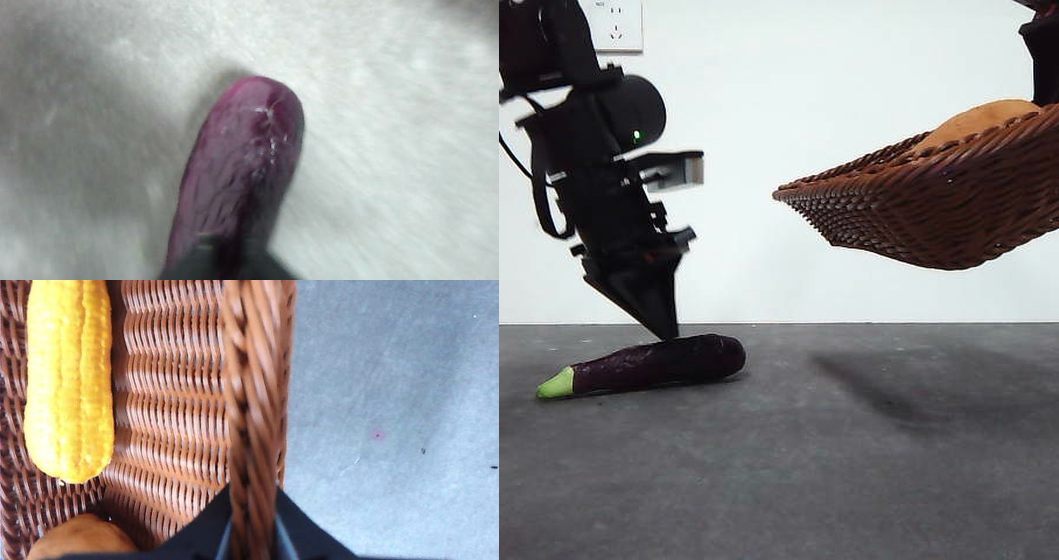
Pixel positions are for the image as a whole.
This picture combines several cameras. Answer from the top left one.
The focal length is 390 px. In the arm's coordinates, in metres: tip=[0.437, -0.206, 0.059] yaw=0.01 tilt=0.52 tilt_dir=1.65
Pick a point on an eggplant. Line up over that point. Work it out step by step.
Eggplant: at (239, 176)
Going straight down, the gripper lands at: (228, 247)
Gap right in the picture ≈ 0.004 m
Gap up in the picture ≈ 0.025 m
Picture right, in the arm's axes = (cos(yaw), sin(yaw)) = (cos(0.01), sin(0.01)) = (1.000, 0.010)
Picture up, in the arm's axes = (-sin(yaw), cos(yaw)) = (-0.010, 1.000)
Move = gap right * picture right + gap up * picture up = 0.004 * (1.000, 0.010) + 0.025 * (-0.010, 1.000) = (0.004, 0.025) m
New position = tip + move = (0.437, -0.206) + (0.004, 0.025) = (0.441, -0.181) m
Distance to move = sqrt(0.004^2 + 0.025^2) = 0.025 m
Lined up to begin with (within 0.02 m)? 0.025 >= 0.02, so no
